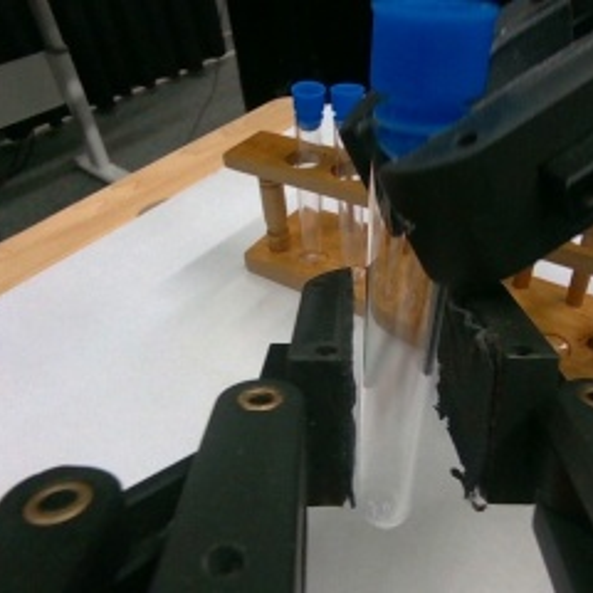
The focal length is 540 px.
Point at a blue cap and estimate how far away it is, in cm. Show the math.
Position in the image: (433, 33)
Edges: (371, 79), (485, 79)
Span in the image = 485 - 371 = 114 px
Real span: about 1.5 cm
Distance = focal length * real span / span in the image = 540 * 1.5 / 114 = 7.1 cm
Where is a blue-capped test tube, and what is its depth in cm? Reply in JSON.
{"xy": [310, 92], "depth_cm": 26.1}
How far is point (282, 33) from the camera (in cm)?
131.3
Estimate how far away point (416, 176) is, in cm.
6.8
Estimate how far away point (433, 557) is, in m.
0.215
